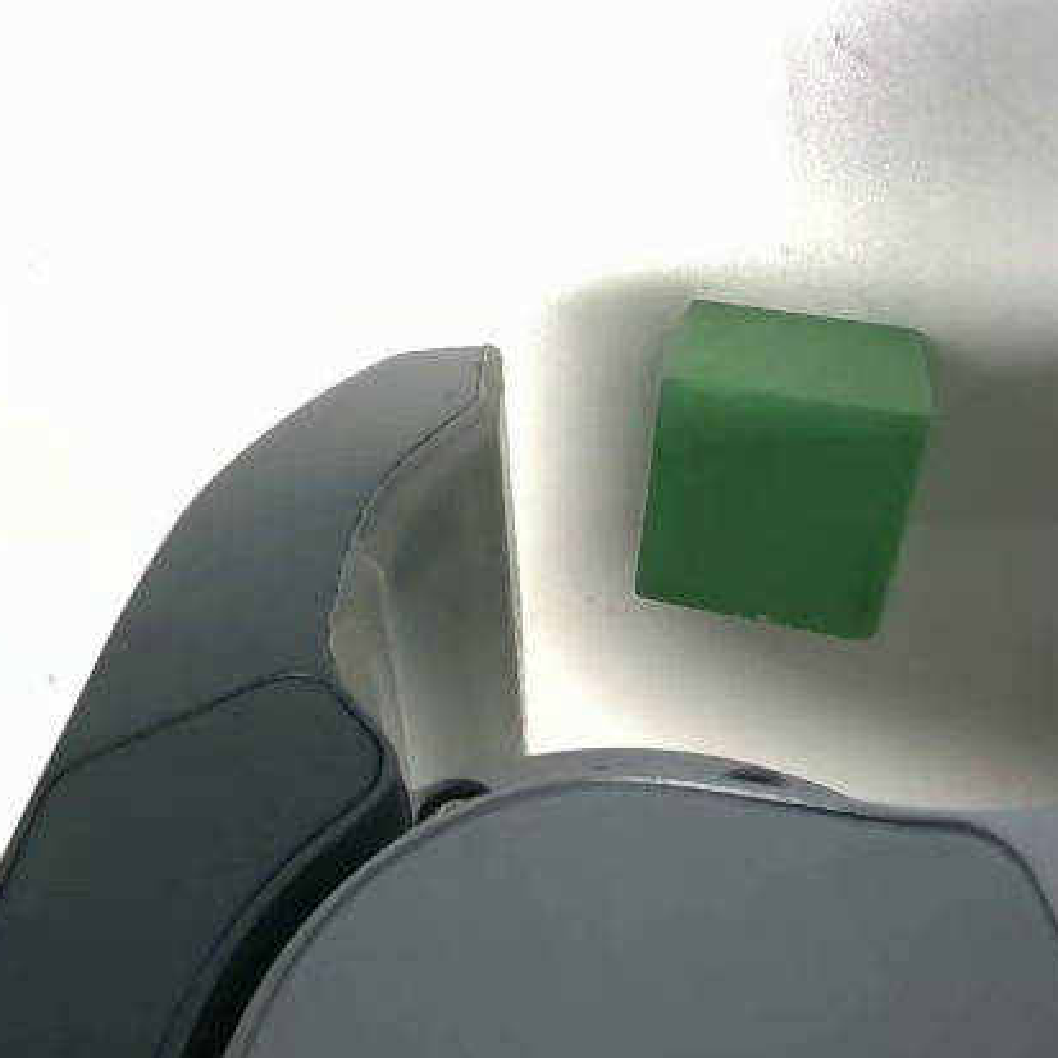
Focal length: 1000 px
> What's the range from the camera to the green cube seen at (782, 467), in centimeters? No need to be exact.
around 15 centimeters
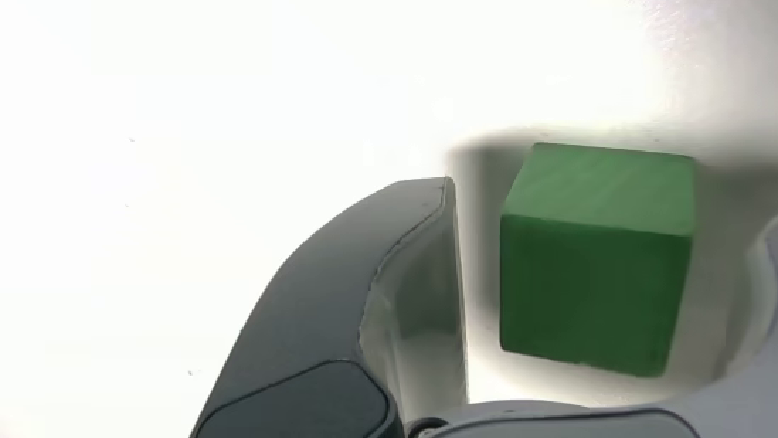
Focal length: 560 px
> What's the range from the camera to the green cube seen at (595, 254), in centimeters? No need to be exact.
around 12 centimeters
